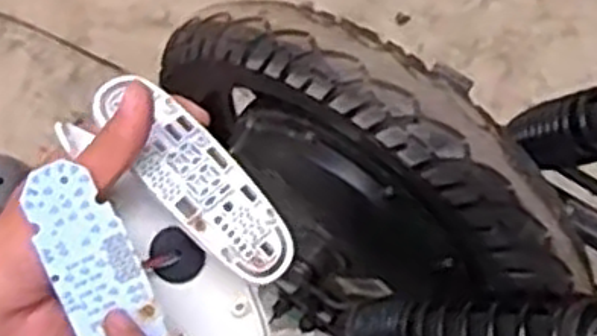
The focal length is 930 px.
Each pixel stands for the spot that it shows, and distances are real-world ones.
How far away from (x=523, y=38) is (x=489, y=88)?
7.4 centimetres

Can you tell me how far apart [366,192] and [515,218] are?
4.70 inches

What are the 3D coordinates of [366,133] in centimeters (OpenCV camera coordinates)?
(4.2, -2.1, 57.7)

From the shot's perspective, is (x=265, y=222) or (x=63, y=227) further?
(x=265, y=222)

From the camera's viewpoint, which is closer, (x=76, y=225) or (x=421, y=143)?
(x=76, y=225)

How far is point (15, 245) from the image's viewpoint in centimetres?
39.7

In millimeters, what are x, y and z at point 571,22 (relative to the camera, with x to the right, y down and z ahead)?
(308, -165, 1080)

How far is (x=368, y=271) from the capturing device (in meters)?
0.709

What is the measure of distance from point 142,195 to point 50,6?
25.36 inches

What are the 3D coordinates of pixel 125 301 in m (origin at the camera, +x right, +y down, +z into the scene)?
(-0.074, 0.057, 0.393)

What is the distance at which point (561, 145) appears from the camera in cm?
65.1

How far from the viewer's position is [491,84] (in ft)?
3.415

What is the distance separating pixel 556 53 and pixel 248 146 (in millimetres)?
486

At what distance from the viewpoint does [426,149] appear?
0.561 metres

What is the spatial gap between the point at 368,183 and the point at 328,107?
8.6 centimetres

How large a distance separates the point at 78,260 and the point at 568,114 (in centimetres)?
37.7

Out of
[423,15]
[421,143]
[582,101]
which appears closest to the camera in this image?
[421,143]

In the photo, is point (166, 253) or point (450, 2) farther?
point (450, 2)

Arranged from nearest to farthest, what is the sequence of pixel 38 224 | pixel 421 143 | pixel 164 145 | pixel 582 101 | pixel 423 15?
pixel 38 224 < pixel 164 145 < pixel 421 143 < pixel 582 101 < pixel 423 15

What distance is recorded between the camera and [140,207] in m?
0.426

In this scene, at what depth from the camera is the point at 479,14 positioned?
1.065m

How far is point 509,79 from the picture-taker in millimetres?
1044

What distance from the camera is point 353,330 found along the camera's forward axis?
0.622m
